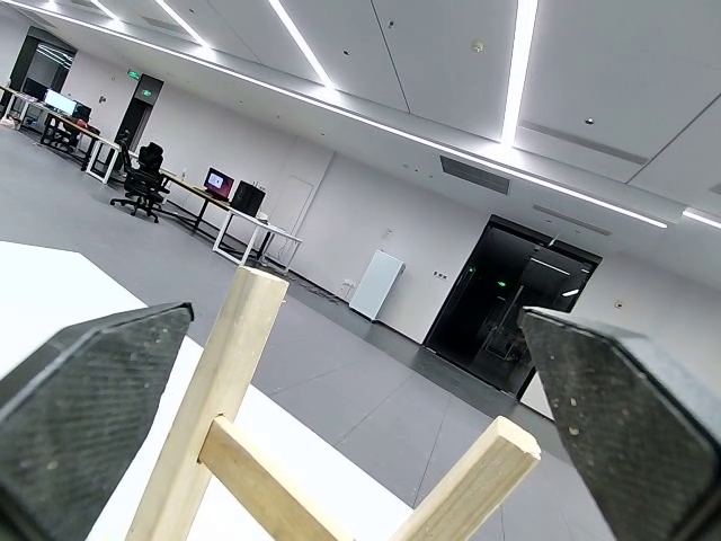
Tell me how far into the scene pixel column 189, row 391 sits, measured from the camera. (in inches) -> 7.6
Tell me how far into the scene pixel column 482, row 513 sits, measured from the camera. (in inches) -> 5.4
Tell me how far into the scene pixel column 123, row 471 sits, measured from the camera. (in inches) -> 2.8
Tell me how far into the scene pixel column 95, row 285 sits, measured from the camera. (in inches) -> 23.4
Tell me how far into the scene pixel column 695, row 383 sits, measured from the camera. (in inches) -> 2.2
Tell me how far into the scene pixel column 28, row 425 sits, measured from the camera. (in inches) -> 1.8
